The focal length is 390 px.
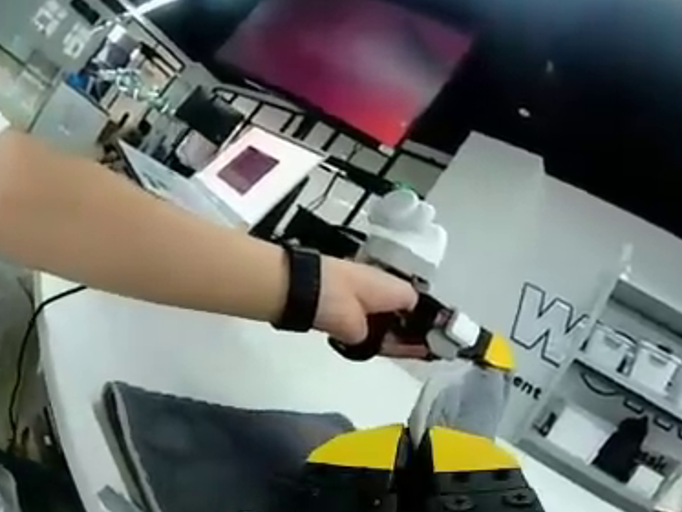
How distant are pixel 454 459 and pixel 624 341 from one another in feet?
8.148

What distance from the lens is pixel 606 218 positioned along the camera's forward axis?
2.547m

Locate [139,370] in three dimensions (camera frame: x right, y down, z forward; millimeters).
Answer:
(-201, 110, 331)

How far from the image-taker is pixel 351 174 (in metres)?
4.546

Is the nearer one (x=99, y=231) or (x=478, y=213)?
(x=99, y=231)

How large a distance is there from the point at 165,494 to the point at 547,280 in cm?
296.4

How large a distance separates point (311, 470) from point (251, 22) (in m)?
1.062

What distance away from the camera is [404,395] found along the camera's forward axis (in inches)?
37.25

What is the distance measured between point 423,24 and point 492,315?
242.9 centimetres

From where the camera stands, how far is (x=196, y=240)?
238 mm

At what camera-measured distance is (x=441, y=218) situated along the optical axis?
122.92 inches

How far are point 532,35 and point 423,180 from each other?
2168 millimetres

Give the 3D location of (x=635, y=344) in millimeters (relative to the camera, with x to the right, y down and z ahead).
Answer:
(1759, 560, 1800)

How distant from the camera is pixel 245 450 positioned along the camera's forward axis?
31.3cm

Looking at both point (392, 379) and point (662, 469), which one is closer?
point (392, 379)

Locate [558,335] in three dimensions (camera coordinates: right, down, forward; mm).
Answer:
(1577, 600, 2471)

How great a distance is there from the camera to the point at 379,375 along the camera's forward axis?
1.011m

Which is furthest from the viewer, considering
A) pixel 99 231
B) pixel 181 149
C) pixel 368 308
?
pixel 181 149

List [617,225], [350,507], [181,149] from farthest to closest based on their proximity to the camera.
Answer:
[181,149]
[617,225]
[350,507]

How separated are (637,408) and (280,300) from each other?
2856 millimetres

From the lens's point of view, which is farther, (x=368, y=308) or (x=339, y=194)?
(x=339, y=194)

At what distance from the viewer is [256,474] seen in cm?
28.6

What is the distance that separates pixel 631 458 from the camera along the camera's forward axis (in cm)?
164.0
